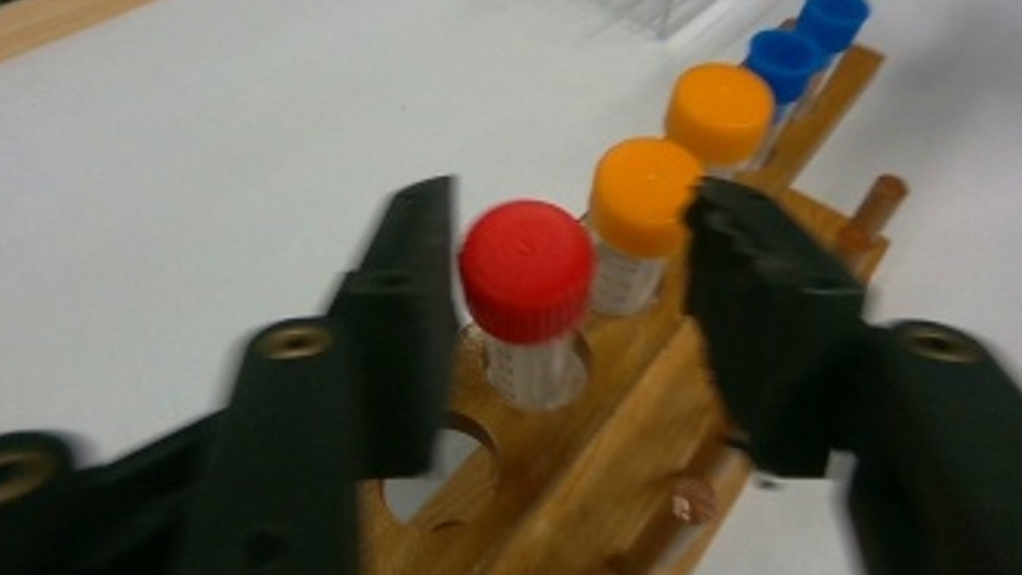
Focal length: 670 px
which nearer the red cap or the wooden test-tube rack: red cap
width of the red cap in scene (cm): 1.7
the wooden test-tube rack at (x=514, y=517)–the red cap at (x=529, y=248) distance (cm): 5.9
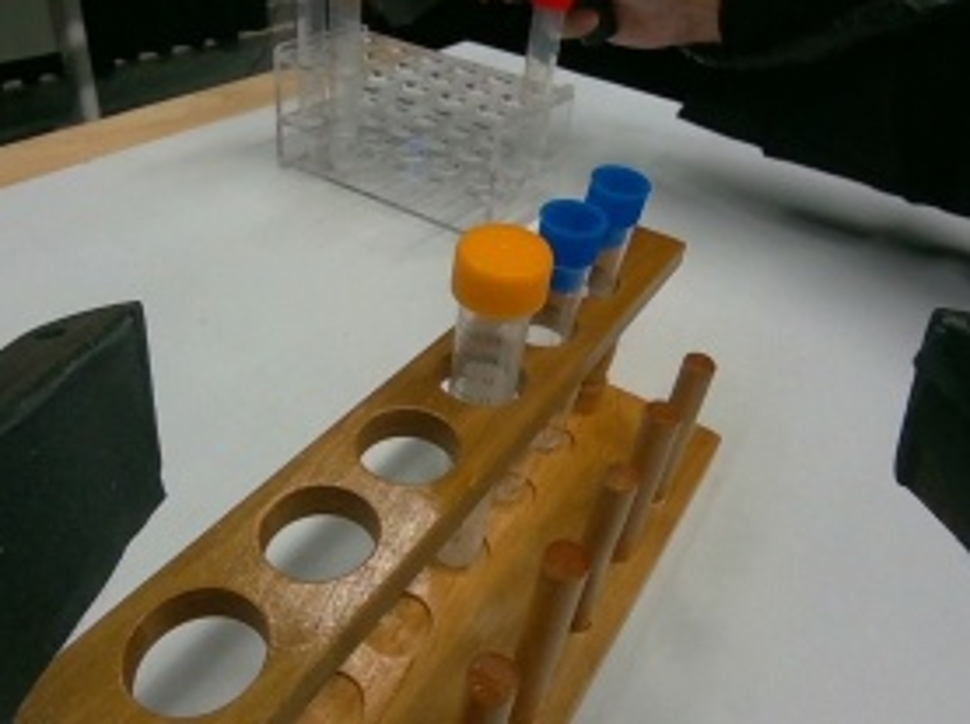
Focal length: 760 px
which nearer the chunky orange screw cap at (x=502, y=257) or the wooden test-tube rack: chunky orange screw cap
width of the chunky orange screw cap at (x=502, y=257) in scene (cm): 2.0
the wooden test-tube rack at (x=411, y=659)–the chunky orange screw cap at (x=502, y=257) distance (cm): 11.3
